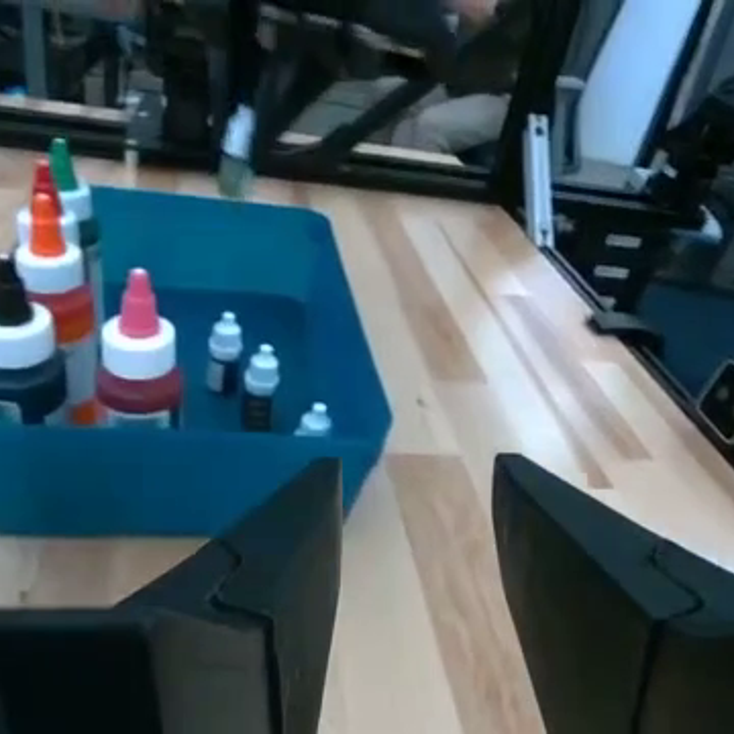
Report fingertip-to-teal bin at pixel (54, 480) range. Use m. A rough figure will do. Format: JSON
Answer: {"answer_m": 0.21}
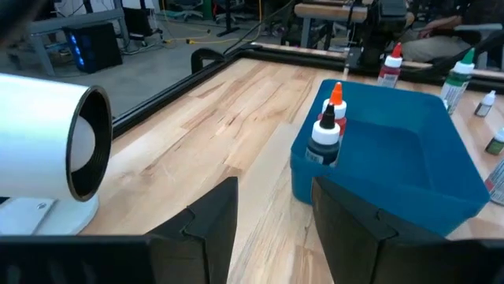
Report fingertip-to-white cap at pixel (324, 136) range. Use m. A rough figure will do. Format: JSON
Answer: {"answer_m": 0.16}
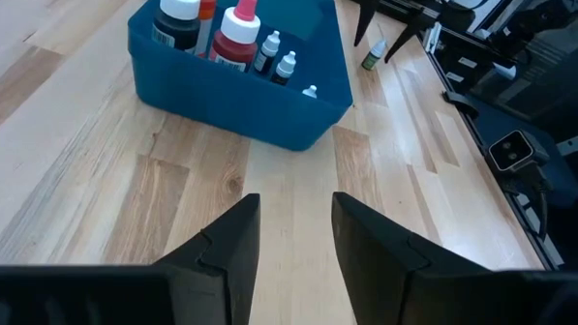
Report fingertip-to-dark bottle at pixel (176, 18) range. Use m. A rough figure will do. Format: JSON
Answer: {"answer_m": 0.18}
